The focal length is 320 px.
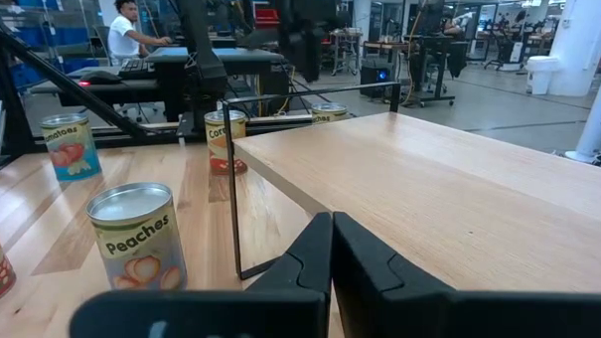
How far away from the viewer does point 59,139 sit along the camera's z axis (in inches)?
19.97

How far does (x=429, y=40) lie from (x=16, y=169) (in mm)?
4661

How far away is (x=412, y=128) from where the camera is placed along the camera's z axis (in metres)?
0.296

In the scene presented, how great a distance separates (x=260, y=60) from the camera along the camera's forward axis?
1182 mm

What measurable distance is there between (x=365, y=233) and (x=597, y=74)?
582.2 cm

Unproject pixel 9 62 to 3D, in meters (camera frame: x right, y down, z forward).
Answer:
(-0.553, -0.203, 0.616)

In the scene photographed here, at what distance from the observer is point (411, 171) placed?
0.213 m

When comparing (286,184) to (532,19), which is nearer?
(286,184)

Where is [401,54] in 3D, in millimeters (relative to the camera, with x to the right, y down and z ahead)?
(1420, -1604, 4537)

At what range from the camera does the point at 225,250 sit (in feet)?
1.196

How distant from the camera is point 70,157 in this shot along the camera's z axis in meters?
0.520

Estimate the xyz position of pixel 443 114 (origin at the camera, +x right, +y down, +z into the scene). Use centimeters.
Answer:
(167.9, -63.4, 379.0)

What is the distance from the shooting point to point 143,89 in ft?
3.568

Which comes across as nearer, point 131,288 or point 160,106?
point 131,288

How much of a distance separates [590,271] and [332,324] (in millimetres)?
193

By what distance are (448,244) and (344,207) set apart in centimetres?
5.4

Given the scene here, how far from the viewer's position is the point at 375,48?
14.875 ft

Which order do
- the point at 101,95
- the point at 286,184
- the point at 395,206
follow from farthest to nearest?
the point at 101,95, the point at 286,184, the point at 395,206

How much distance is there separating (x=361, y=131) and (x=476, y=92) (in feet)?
16.476

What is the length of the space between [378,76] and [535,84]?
2.059m

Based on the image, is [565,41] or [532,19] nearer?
[565,41]

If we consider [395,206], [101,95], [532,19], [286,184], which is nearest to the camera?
[395,206]

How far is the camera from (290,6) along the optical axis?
1.562 ft
